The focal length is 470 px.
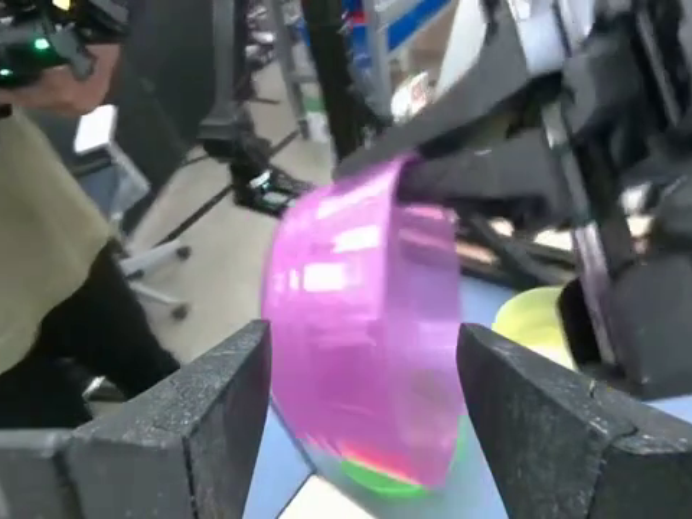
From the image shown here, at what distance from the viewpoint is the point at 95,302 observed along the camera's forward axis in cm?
67.0

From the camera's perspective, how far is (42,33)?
40.4 cm

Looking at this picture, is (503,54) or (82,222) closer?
(503,54)

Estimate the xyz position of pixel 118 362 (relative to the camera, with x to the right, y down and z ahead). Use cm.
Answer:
(-37.2, 16.9, 74.2)

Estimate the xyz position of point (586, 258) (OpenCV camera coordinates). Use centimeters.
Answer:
(8.1, 0.0, 16.1)

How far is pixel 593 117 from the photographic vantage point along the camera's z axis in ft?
0.489

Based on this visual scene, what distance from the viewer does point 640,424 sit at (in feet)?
0.207

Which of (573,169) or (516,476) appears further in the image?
(573,169)

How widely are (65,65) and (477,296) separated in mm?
512

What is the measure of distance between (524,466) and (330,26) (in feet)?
1.582

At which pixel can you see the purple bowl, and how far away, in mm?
(371, 339), 135 mm

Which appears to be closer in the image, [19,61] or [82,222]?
[19,61]

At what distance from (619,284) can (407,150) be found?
0.084m

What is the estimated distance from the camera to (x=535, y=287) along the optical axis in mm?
535

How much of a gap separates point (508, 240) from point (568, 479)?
1.711 feet

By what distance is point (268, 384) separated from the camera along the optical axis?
10.0cm

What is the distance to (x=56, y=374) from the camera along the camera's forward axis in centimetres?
65.3

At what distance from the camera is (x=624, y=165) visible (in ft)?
0.497
